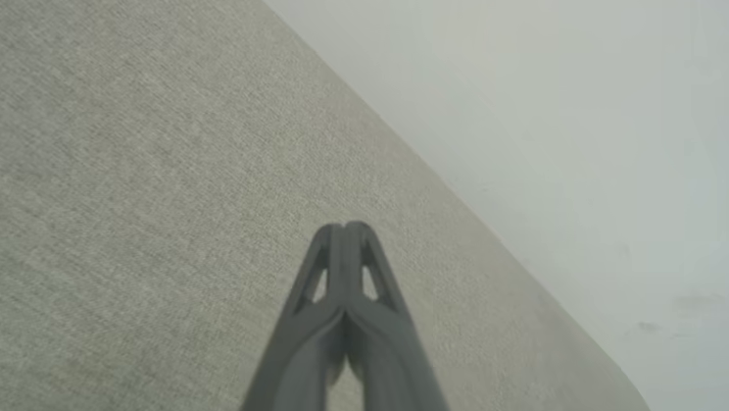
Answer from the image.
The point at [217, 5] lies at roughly 31.9 cm from the camera.
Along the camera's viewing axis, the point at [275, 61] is 33.7 cm out.
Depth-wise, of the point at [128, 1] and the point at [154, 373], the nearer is the point at [154, 373].
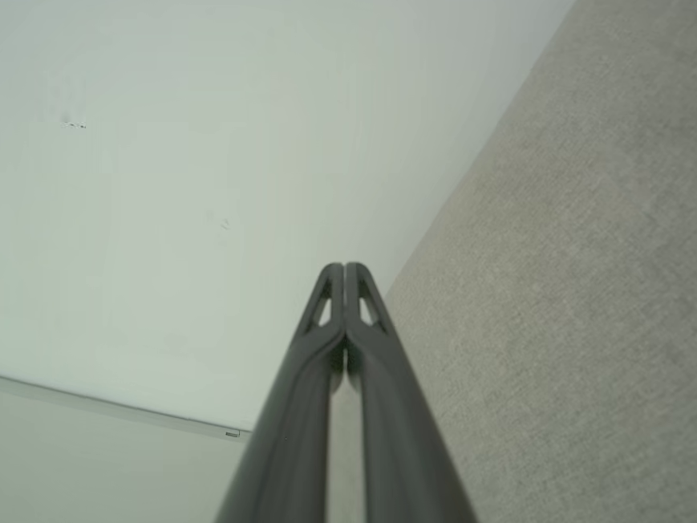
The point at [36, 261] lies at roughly 74.4 cm from the camera.
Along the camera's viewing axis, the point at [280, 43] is 50.1 cm out.
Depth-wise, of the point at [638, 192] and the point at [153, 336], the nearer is the point at [638, 192].
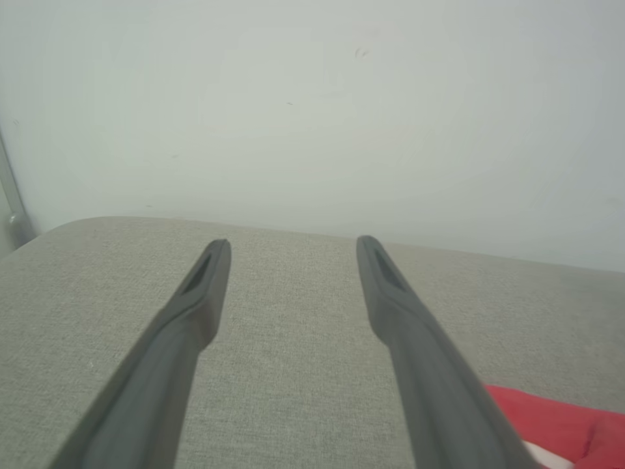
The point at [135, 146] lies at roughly 59.2 cm from the camera.
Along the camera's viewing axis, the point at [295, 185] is 61.9 cm out.
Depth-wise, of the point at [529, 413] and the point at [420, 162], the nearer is the point at [529, 413].
